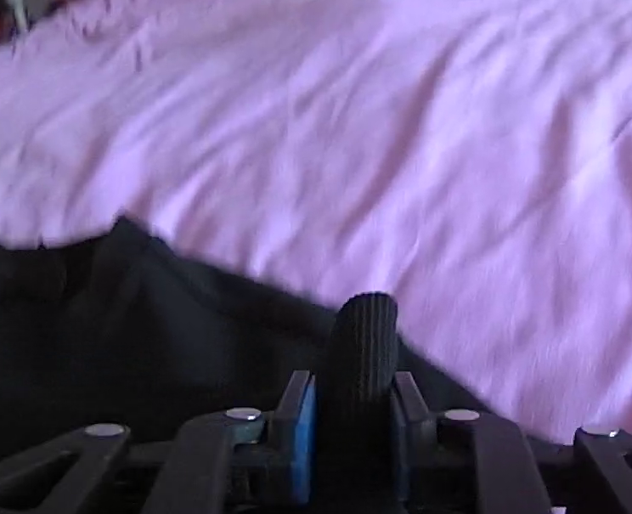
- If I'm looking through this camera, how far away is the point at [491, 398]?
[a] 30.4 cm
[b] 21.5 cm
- b
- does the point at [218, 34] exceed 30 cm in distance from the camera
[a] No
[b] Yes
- b
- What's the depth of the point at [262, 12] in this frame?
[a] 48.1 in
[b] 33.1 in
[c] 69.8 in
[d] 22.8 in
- b
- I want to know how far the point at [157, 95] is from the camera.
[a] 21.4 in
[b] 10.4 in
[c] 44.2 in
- a
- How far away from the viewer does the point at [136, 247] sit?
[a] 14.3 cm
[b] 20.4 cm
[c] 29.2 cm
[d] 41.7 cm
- c
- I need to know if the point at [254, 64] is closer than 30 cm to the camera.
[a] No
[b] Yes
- a
